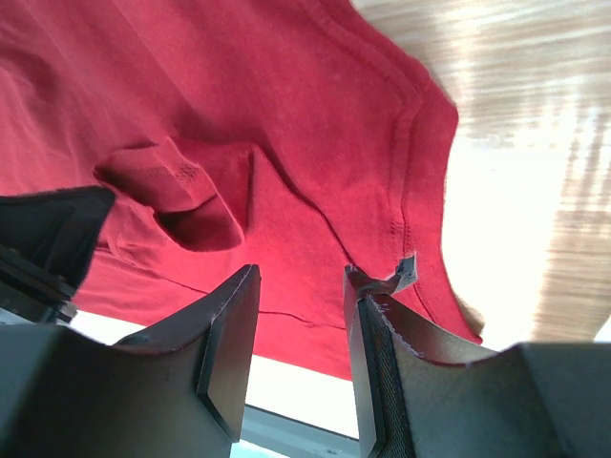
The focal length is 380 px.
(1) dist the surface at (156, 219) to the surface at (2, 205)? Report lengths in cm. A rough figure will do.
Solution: Approx. 8 cm
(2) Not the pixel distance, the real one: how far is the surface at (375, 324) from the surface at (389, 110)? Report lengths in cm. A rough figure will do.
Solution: Approx. 9 cm
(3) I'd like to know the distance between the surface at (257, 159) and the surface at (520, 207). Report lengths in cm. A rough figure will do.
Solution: Approx. 12 cm
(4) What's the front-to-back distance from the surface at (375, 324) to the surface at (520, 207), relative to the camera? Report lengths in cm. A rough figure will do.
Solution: Approx. 8 cm
